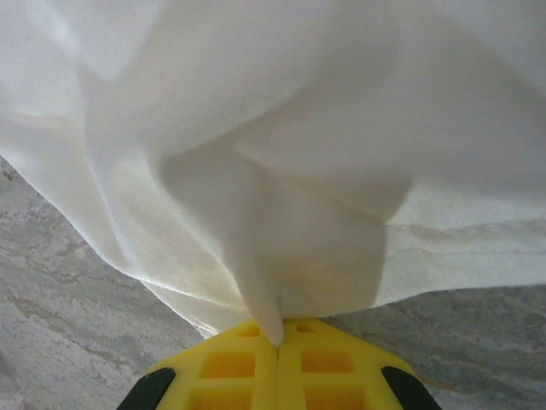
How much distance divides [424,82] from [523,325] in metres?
0.060

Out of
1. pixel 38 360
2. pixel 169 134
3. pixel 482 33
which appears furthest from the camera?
pixel 38 360

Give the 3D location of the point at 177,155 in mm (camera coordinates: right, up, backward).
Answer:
(-27, 14, -92)

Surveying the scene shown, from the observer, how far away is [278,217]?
87mm

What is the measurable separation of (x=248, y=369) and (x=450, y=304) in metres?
0.051

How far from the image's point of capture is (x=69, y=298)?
131 mm

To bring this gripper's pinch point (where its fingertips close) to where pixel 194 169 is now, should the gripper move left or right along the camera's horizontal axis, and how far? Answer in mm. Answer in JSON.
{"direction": "left", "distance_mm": 23}

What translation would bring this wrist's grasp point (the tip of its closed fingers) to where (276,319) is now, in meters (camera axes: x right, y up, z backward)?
(0.000, 0.006, 0.009)

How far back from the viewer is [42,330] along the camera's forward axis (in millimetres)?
143

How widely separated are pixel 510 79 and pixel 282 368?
0.237 feet

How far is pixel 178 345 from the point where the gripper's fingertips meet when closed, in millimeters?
43

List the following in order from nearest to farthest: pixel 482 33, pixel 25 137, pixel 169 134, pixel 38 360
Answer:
1. pixel 482 33
2. pixel 169 134
3. pixel 25 137
4. pixel 38 360

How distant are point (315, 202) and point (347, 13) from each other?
42 millimetres

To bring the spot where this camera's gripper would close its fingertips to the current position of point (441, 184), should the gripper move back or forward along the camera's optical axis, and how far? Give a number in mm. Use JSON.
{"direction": "back", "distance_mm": 20}

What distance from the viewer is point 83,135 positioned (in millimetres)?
105

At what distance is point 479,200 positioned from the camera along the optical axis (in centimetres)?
7.2

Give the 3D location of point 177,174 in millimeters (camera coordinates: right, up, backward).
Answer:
(-27, 9, -93)

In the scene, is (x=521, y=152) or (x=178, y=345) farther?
(x=178, y=345)

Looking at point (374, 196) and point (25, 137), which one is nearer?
point (374, 196)

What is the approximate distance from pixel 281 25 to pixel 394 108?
0.031 meters

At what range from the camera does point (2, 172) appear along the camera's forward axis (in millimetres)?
125

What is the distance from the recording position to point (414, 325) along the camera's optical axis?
0.282 feet

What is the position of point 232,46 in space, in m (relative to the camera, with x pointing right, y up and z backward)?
(-0.010, 0.038, -0.080)

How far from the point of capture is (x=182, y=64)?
0.283ft

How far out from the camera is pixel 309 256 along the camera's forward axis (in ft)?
0.282

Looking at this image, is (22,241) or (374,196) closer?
(374,196)
